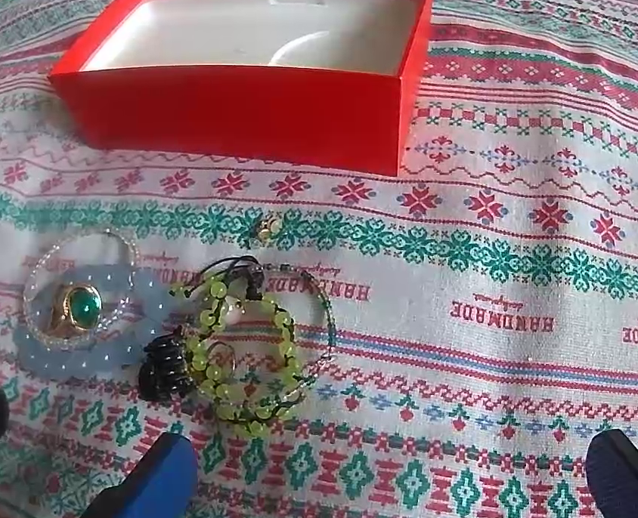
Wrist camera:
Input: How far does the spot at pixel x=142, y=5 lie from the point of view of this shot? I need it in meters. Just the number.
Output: 0.241
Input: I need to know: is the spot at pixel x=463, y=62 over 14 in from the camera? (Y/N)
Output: N.
